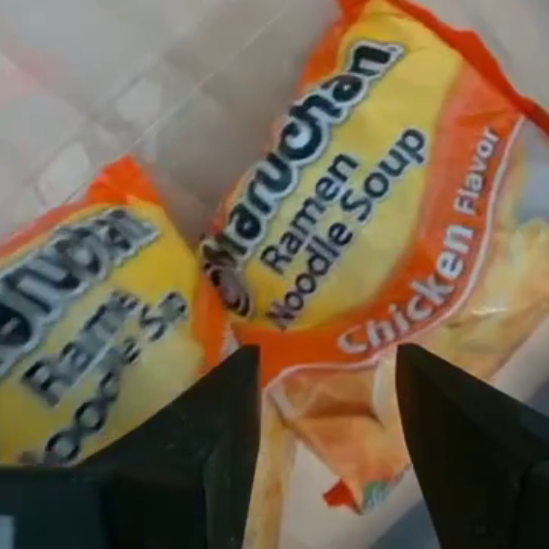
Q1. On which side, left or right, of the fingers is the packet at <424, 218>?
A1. Right, I think.

